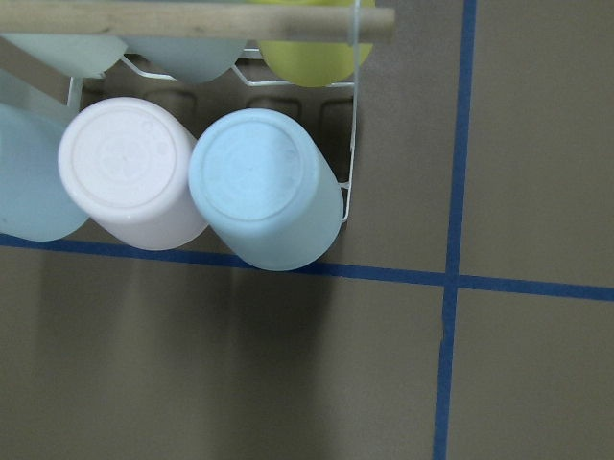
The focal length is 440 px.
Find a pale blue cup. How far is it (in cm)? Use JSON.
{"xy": [264, 187], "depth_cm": 18.5}
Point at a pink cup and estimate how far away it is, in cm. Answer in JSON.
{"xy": [129, 172], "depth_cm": 19.2}
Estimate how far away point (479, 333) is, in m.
0.327
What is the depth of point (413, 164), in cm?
34.3
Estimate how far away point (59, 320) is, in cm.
35.2
